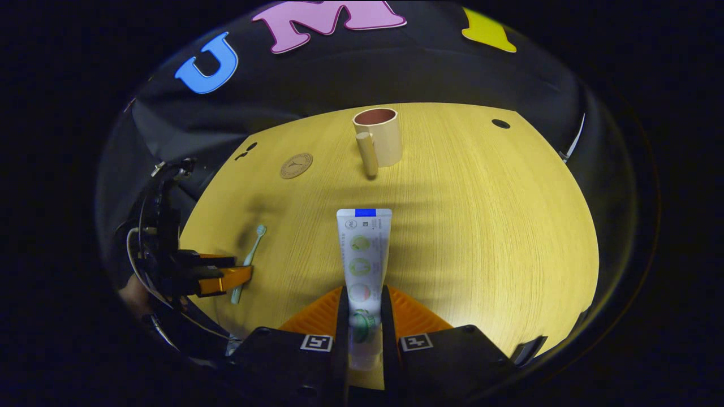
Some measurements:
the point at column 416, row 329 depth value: 7.5 centimeters.
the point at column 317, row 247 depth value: 26.3 centimeters.
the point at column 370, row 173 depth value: 29.7 centimeters.
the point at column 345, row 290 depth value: 13.0 centimeters.
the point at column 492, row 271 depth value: 17.7 centimeters.
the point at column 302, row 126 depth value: 55.3 centimeters.
